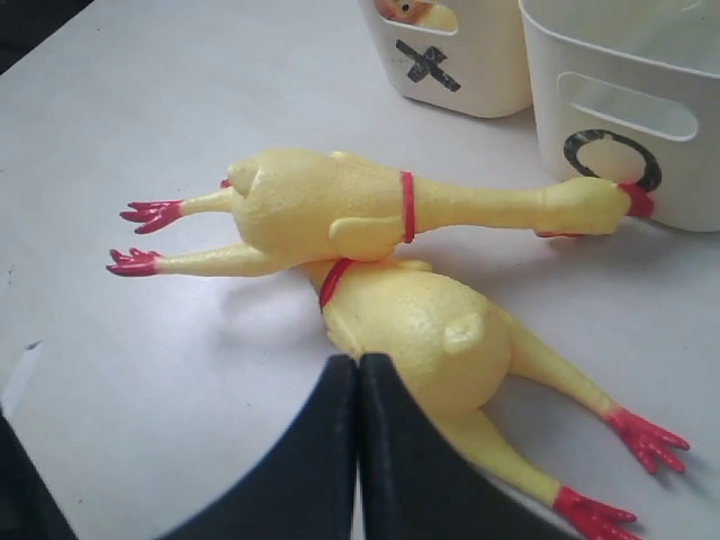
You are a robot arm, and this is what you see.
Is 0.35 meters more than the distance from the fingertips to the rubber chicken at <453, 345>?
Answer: yes
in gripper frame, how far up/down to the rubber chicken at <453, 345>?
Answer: 0.082 meters down
